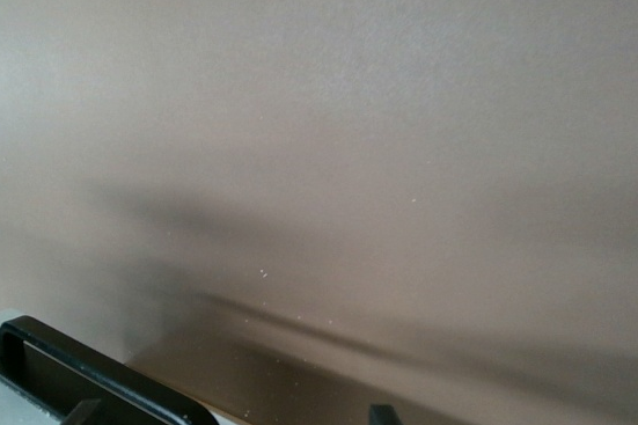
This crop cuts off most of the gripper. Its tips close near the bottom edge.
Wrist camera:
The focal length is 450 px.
The handle at x=118, y=393 right of the gripper? no
Is the gripper going to be short of the handle at x=118, y=393 even after moving 0.05 m in the direction it points? yes
